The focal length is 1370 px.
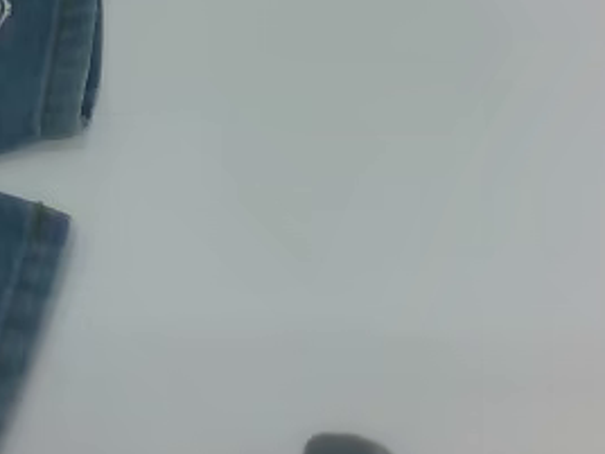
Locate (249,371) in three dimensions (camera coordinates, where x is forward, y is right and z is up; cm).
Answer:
(51.6, -2.0, -5.4)

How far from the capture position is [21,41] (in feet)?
1.95

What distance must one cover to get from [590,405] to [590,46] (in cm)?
18.0

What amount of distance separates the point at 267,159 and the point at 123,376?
0.387ft

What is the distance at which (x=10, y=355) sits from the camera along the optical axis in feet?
1.67

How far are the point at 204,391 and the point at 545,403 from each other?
124 mm

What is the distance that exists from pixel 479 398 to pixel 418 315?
4.0 centimetres

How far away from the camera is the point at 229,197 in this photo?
562 millimetres

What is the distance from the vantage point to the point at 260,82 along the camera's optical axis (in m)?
0.60

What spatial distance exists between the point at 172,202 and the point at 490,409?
0.15m

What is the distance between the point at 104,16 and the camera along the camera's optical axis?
617 mm

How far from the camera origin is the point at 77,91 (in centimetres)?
58.3

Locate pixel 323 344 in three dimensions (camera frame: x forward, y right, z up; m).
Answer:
(0.525, 0.008, -0.044)

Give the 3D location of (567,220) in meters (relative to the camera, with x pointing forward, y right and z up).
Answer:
(0.567, 0.105, 0.003)

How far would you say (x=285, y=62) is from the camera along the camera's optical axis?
0.61 m

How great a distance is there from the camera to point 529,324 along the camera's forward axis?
0.54 meters

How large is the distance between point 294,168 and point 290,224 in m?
0.03

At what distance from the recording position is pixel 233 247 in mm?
548
